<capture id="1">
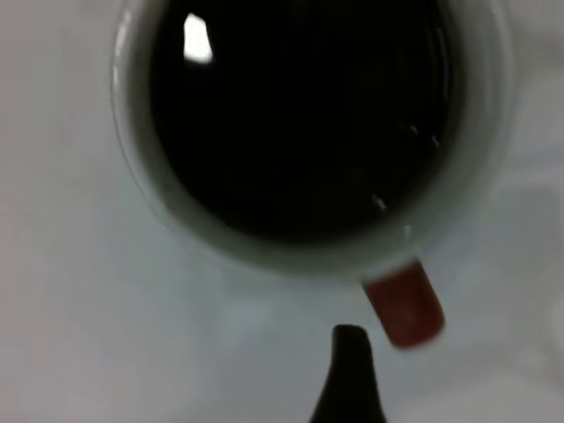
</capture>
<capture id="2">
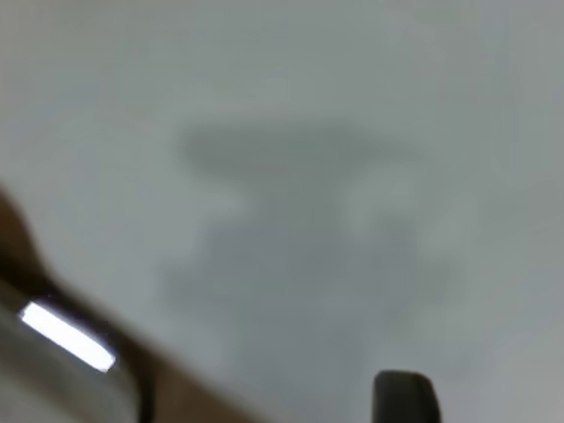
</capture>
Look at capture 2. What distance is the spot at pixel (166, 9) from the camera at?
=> 50.7cm.
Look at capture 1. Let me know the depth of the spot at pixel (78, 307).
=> 22.4cm or so.
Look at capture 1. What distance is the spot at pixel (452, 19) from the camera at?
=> That's 19.7cm.
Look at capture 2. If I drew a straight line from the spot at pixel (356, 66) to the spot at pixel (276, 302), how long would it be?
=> They're about 14.2cm apart.
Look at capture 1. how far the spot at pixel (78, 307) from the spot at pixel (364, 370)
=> Roughly 15.8cm.
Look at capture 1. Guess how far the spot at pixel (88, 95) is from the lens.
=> The spot at pixel (88, 95) sits about 20.4cm away.
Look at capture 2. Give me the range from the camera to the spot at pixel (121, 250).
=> It's 51.1cm away.
